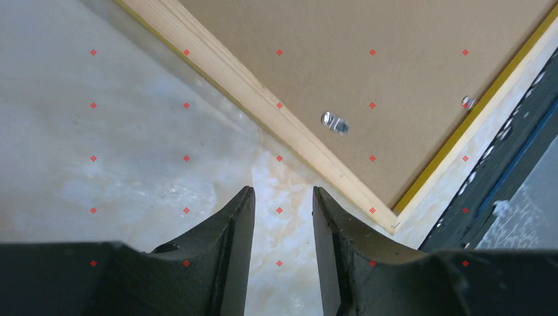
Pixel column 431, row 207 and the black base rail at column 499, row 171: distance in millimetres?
114
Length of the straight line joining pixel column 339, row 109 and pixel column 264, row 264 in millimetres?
127
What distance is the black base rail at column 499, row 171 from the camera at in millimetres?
337
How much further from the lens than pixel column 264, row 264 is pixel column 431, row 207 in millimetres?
85
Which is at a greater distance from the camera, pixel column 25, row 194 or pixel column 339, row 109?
pixel column 339, row 109
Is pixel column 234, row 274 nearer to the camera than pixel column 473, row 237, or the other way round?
pixel column 234, row 274
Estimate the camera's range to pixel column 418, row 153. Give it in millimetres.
237
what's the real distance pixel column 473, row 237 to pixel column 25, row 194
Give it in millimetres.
441
